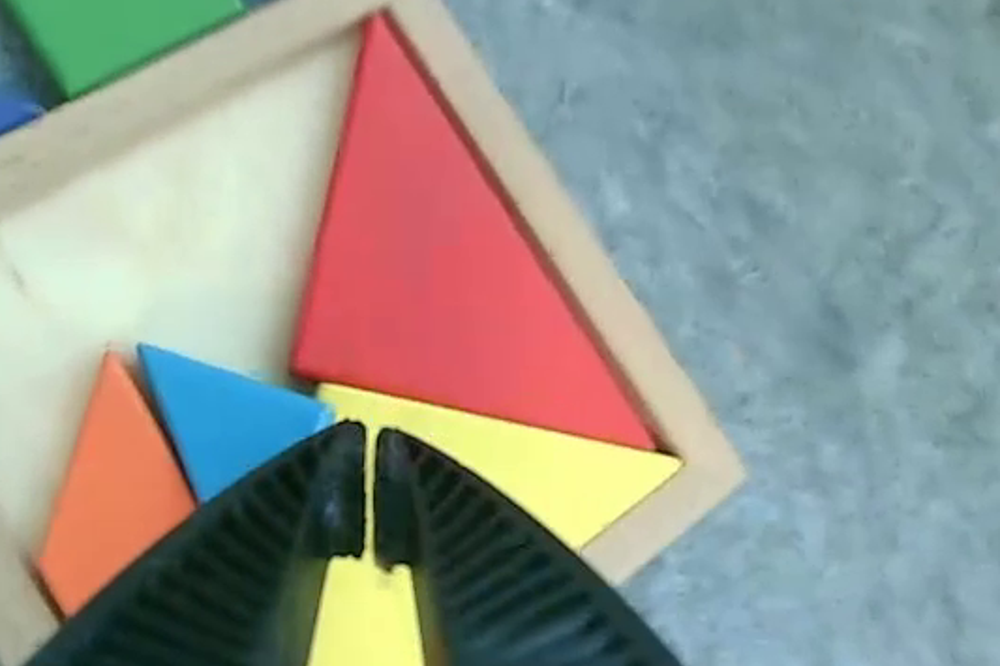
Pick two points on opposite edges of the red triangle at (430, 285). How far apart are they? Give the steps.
Actual size ≈ 4.7 cm
Opposite edges: (296, 373), (518, 229)
Size in the image = sqrt((518 - 296)^2 + (373 - 229)^2) = 265 px
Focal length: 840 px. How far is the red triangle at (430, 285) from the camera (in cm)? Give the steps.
Distance = focal length * actual size / size in the image = 840 * 4.7 / 265 = 14.9 cm
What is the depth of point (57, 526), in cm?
12.9
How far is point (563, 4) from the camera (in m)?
0.174
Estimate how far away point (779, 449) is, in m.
0.170
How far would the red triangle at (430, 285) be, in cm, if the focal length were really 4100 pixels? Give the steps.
Distance = focal length * actual size / size in the image = 4100 * 4.7 / 265 = 72.7 cm
